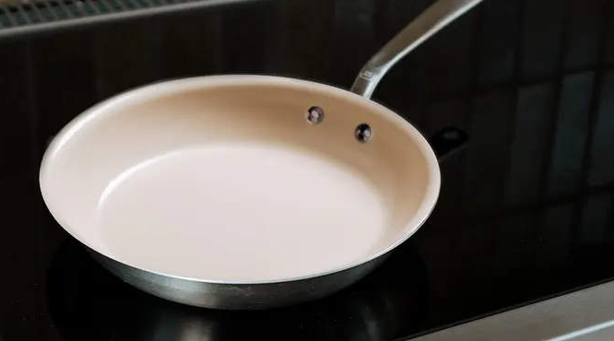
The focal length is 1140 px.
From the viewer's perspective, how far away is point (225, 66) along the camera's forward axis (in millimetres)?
866

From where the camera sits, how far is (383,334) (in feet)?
1.95

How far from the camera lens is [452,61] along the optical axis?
0.89 meters

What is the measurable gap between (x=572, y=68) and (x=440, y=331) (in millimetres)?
358

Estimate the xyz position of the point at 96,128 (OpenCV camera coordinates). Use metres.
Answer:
(-0.13, -0.03, 0.71)

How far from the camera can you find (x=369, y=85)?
0.79 metres

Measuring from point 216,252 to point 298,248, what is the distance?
0.05 metres

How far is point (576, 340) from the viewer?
590 mm

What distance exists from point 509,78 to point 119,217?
0.33 meters

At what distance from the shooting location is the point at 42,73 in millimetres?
850

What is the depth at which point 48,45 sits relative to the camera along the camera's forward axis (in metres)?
0.89

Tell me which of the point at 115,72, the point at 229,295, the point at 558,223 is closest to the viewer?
the point at 229,295

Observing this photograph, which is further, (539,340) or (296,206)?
(296,206)

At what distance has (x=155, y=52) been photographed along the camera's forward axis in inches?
34.8

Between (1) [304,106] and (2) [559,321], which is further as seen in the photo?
(1) [304,106]

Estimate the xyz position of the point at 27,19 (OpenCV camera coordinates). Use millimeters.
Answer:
(-223, -121, 917)

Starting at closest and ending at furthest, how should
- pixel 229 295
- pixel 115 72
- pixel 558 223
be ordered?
pixel 229 295 → pixel 558 223 → pixel 115 72

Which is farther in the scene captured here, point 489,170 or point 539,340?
point 489,170

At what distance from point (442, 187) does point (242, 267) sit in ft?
0.52

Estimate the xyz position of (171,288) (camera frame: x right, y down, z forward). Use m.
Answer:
(-0.07, 0.06, 0.59)

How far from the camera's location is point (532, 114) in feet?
2.68

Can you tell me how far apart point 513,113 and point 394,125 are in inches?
5.5

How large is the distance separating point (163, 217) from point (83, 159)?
63 mm
